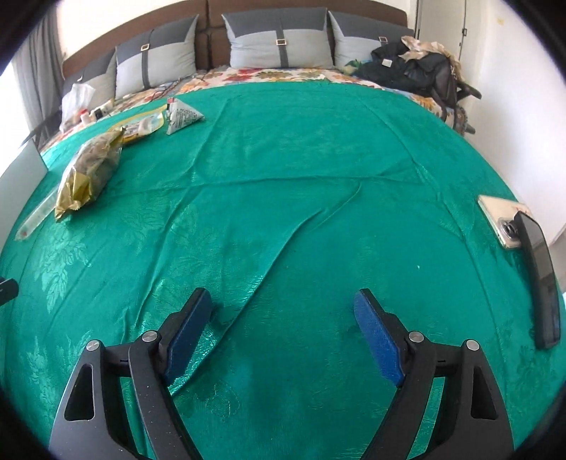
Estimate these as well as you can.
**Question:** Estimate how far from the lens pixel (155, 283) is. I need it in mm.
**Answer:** It's 124 mm away.

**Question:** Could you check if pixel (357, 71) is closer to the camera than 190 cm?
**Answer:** Yes

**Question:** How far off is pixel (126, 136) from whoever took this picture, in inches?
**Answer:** It's 9.3 in away.

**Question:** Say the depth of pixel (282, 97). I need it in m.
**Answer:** Pixel (282, 97) sits about 0.330 m away.

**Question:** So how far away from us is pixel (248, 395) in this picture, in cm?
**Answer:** Its depth is about 8.6 cm.

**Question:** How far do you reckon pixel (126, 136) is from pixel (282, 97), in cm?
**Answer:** They're about 26.5 cm apart.

